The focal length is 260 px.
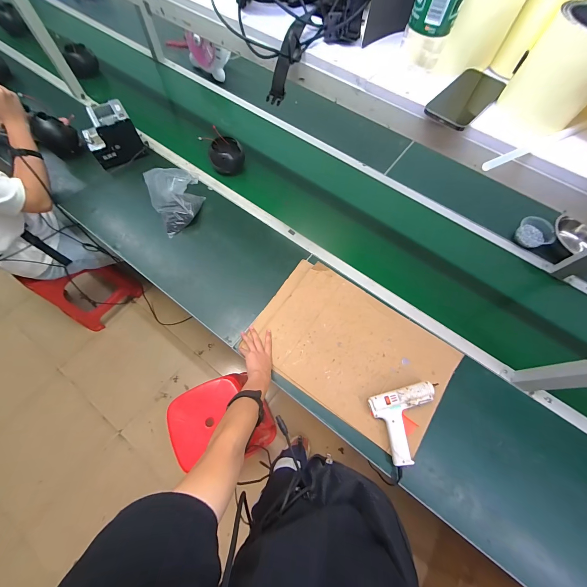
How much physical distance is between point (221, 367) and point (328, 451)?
68.6 cm

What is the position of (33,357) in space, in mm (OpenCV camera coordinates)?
(-1462, 359, 1457)

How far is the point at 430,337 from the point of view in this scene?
75.7 cm

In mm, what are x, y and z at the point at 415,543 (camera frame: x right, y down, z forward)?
(536, 1099, 1141)

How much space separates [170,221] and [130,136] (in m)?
0.388

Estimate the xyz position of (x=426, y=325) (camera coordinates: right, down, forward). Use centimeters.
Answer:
(39.6, 9.6, 77.5)

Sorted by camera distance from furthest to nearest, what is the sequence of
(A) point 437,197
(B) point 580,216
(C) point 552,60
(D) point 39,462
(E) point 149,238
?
(D) point 39,462 > (A) point 437,197 > (E) point 149,238 > (B) point 580,216 > (C) point 552,60

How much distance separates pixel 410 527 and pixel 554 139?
1508 mm

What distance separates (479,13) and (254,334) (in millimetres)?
742

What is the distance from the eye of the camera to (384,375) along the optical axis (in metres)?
0.714

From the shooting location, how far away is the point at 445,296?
37.42 inches

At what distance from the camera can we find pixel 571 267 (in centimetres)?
84.7

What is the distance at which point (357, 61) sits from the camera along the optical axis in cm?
46.2

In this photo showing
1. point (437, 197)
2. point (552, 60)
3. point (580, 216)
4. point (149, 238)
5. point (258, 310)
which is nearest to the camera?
point (552, 60)

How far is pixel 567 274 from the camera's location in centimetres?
86.6

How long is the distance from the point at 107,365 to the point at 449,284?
5.562ft

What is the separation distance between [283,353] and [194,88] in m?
1.430

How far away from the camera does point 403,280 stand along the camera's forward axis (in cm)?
106.3

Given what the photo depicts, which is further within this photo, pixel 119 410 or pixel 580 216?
pixel 119 410

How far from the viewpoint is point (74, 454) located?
4.079 ft

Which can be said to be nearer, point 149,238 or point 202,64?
point 149,238

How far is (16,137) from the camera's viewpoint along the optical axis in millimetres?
859

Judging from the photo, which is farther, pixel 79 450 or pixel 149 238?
pixel 79 450
